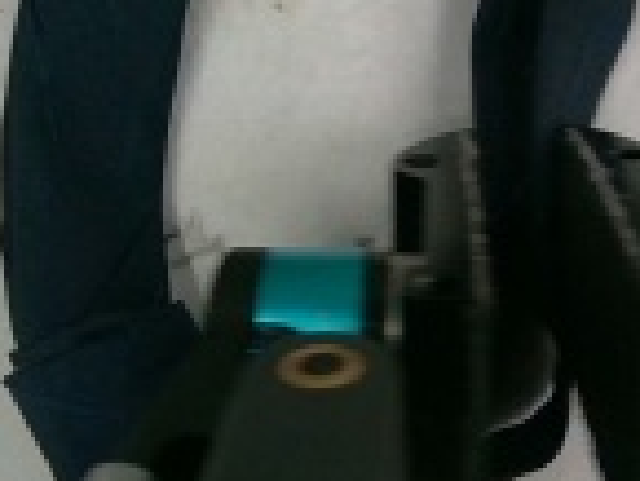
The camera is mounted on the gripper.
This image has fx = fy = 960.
the depth at the point at (200, 108)? Report lengths in centimetres.
About 11.3 cm
Say whether the point at (509, 293) sits closer to the lens than the point at (452, 386) does.
No
Check: the point at (37, 116) nearer than 26 cm to camera?
Yes
Give me the depth of the point at (152, 178). Report lengths in centimetres.
About 11.1 cm
how far is it the point at (355, 196) to the point at (37, 116)
Report lengths in centimetres.
About 3.6 cm
Let me know the depth of the point at (355, 196). Report lengths in centimetres.
About 11.3 cm
What is the distance between the point at (509, 293) and the point at (200, 108), measured point to point? Report lengths in centimetres.
About 4.4 cm
